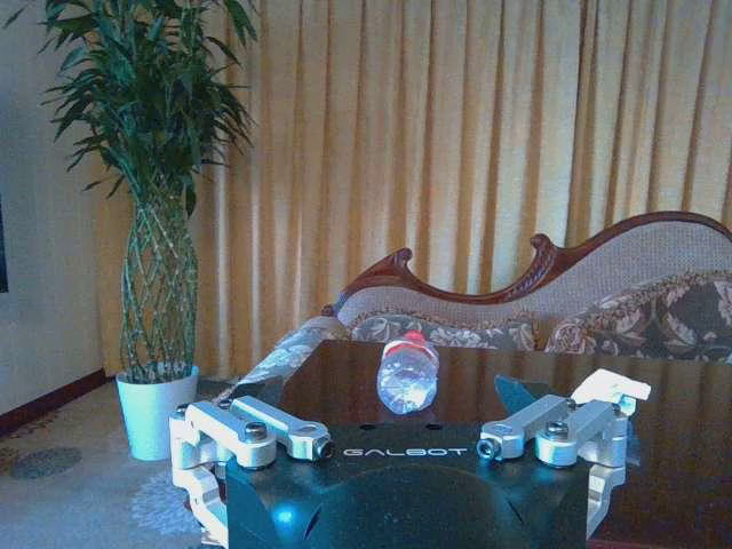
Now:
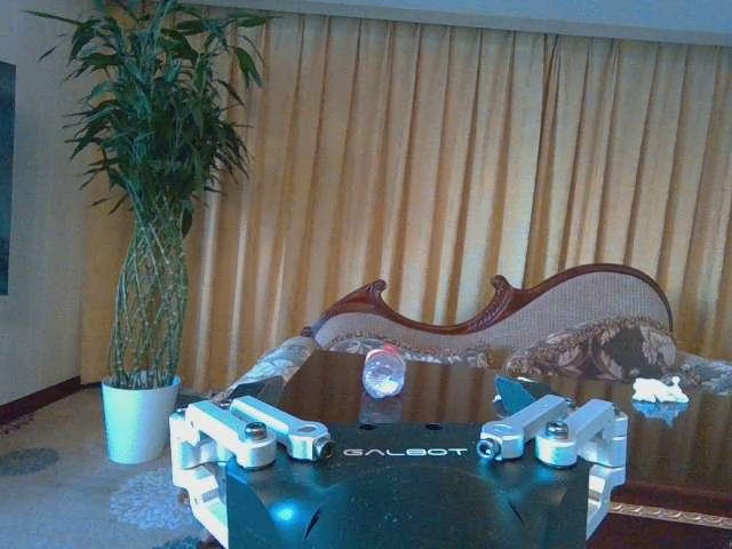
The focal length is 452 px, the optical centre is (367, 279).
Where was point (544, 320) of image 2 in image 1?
[596, 282]
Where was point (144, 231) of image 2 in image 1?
[143, 213]
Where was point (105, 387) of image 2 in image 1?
[120, 382]
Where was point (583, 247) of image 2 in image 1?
[634, 195]
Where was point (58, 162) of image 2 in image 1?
[55, 148]
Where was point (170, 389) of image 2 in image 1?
[189, 380]
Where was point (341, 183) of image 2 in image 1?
[356, 145]
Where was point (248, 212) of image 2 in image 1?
[259, 185]
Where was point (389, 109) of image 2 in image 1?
[403, 56]
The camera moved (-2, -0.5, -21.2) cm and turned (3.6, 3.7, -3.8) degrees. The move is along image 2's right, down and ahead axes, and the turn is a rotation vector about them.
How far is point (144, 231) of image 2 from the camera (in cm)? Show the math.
Same point in image 1: (143, 213)
Lens distortion: small
Corrected for the turn = (143, 213) rotated by (-3.6, -3.7, 3.8) degrees = (112, 224)
Disparity in x = 112 - 144 = -32 px
Pixels from centre = 112 - 367 = -255 px
Depth = (focal length * move right - pixels from centre * move ahead) / disparity = (452 * (-2) - (-255) * (-21.2)) / (-32) = (-904 - 5406) / (-32) = -6310 / (-32) = 197.2 cm
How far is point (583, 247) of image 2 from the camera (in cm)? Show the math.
Same point in image 1: (634, 195)
Lens distortion: small
Corrected for the turn = (634, 195) rotated by (-3.6, -3.7, 3.8) degrees = (598, 243)
Disparity in x = 598 - 583 = 15 px
Pixels from centre = 598 - 367 = 231 px
Depth = (focal length * move right - pixels from centre * move ahead) / disparity = (452 * (-2) - 231 * (-21.2)) / 15 = (-904 - (-4897.2)) / 15 = 3993.2 / 15 = 266.2 cm
